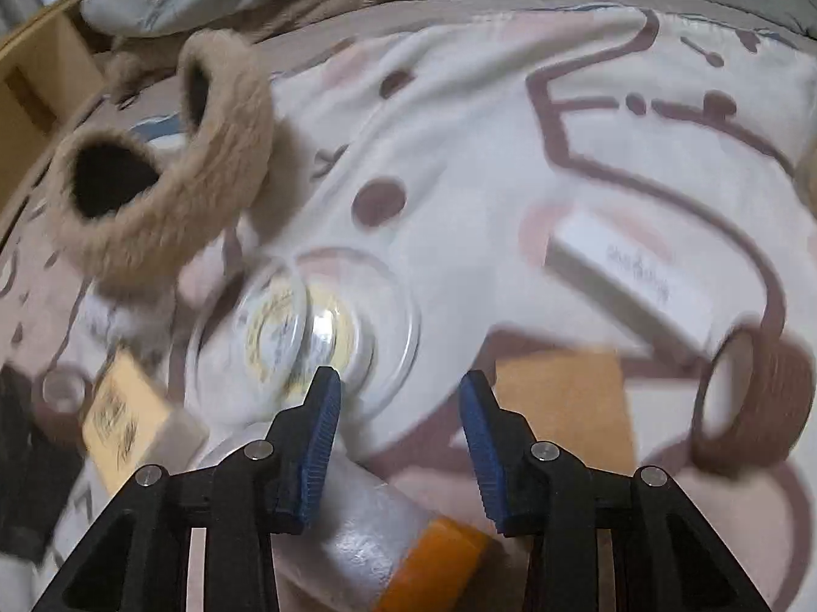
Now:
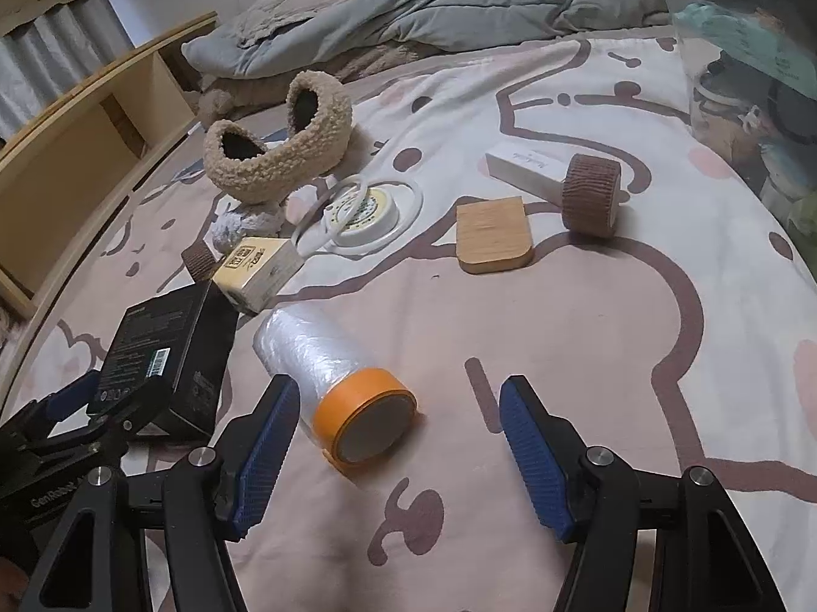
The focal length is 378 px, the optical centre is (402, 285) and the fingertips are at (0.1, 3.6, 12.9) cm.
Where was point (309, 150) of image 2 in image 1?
[190, 203]
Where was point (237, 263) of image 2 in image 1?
[105, 429]
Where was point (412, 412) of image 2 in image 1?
out of view
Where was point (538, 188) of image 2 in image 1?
[642, 322]
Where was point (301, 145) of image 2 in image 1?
[175, 197]
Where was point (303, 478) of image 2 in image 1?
out of view
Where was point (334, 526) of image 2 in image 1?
out of view
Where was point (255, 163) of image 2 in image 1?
[104, 234]
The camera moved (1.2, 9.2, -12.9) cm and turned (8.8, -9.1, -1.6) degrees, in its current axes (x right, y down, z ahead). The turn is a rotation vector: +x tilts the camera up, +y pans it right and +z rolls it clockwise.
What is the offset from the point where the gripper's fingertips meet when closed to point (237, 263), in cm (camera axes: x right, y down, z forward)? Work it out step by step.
In image 1: (105, 429)
Lens distortion: too large to triangulate
Depth by eye ~ 25.6 cm
Right of the camera ~ -12.0 cm
Down from the camera ~ -1.7 cm
Offset = (right, down, depth) - fingertips = (-12.0, -1.7, 25.6) - (0.1, 3.6, 12.9) = (-12.1, -5.3, 12.7) cm
Between the fingers? no
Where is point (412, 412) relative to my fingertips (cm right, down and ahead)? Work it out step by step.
In image 1: out of view, so can't triangulate
Depth by eye ~ 14.5 cm
Right of the camera ~ 0.4 cm
Down from the camera ~ 5.1 cm
Offset = (right, down, depth) - fingertips = (0.4, 5.1, 14.5) - (0.1, 3.6, 12.9) = (0.3, 1.5, 1.6) cm
Between the fingers? maybe
